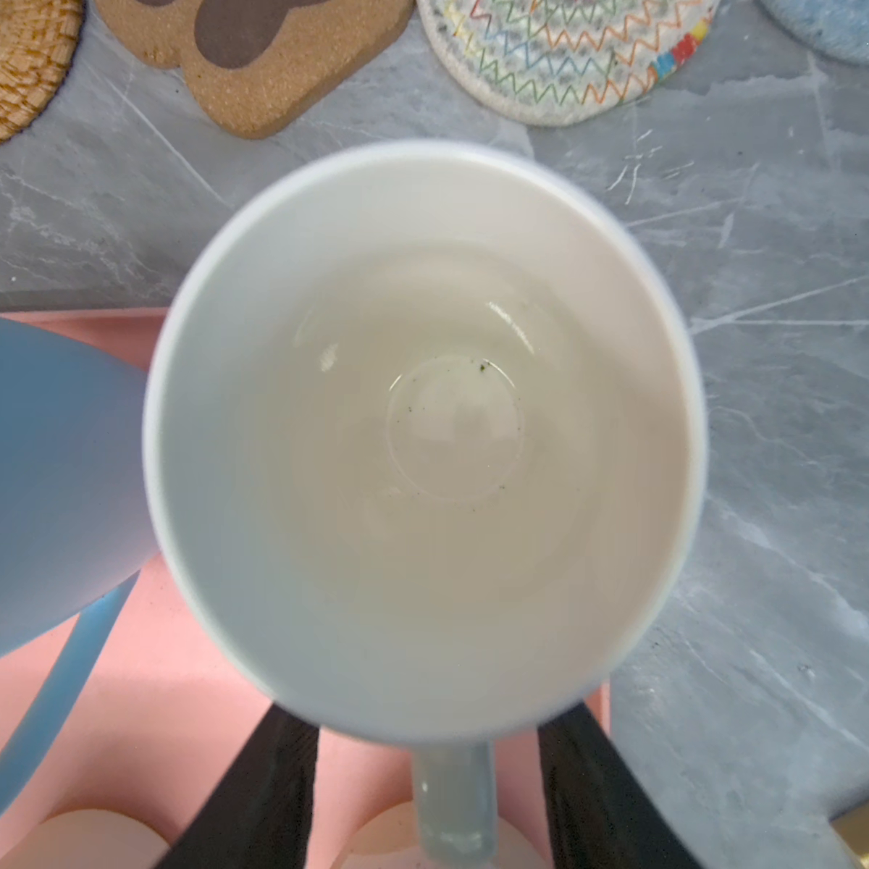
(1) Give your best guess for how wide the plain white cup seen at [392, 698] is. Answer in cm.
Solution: roughly 8.1cm
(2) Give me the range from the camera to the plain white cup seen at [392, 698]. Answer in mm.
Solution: roughly 75mm
